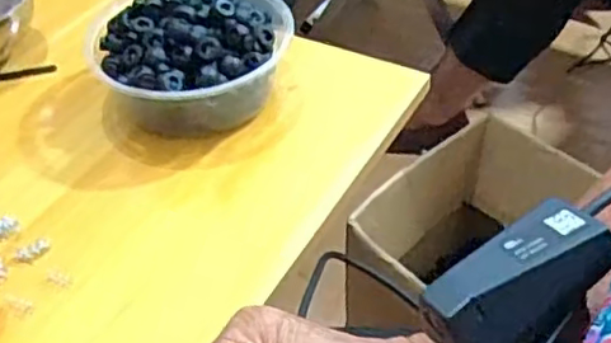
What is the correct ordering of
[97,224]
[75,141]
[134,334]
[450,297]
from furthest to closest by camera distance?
1. [75,141]
2. [97,224]
3. [134,334]
4. [450,297]

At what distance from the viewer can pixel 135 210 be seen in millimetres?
514

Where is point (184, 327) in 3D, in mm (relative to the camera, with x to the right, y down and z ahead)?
(-68, 88, 452)

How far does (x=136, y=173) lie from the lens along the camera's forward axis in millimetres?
537

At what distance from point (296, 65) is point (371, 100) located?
0.232ft

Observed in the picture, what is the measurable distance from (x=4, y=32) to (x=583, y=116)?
1.02 m

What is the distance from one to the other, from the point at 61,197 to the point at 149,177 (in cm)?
5.7

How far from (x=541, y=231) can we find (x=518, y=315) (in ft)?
0.11

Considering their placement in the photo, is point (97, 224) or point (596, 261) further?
point (97, 224)

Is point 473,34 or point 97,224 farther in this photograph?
point 473,34

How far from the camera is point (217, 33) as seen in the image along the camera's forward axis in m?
0.54

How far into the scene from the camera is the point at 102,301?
0.47 meters

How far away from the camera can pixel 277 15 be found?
22.74 inches

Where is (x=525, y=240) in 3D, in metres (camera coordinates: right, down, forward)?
(0.077, 0.024, 0.272)

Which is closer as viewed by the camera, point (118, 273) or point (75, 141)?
point (118, 273)

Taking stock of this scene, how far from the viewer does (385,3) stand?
1.56 meters

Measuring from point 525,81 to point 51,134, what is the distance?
0.98 m

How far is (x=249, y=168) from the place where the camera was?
534mm

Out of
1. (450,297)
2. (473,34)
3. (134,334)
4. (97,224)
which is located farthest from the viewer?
(473,34)

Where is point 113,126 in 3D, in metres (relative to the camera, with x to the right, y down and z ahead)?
(-0.137, -0.032, 0.569)

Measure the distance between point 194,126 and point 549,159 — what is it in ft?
1.76

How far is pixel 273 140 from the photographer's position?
21.90 inches

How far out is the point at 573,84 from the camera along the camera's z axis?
138.3 centimetres
